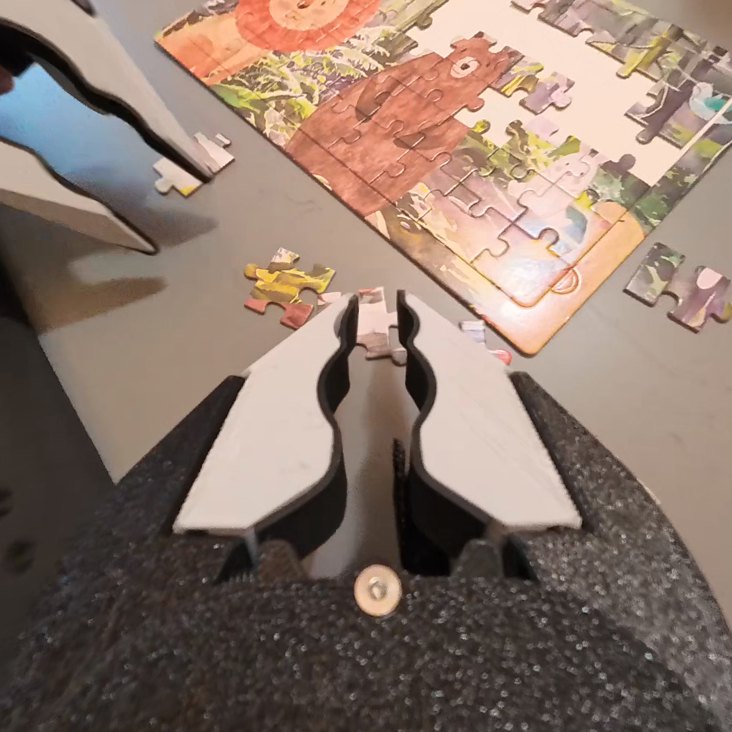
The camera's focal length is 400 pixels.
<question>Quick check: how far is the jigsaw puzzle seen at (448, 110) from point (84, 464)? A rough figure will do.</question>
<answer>0.24 meters</answer>
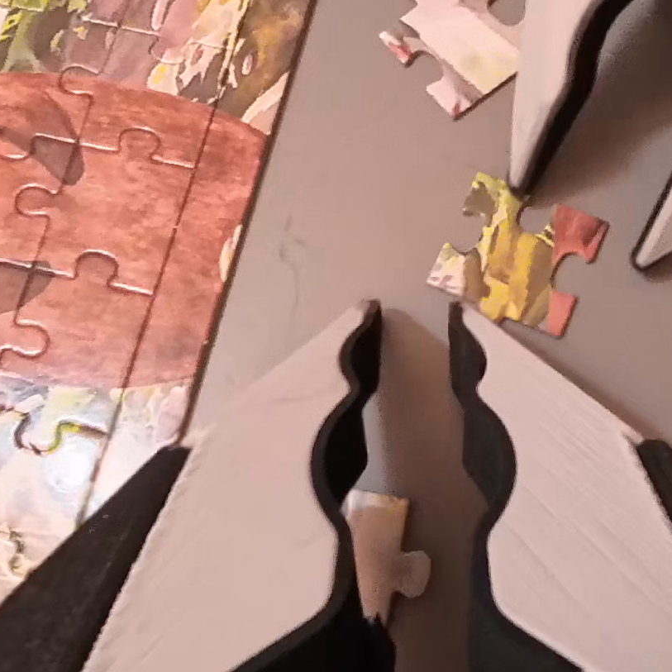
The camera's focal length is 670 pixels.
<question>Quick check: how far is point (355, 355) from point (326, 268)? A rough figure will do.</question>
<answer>0.05 meters</answer>
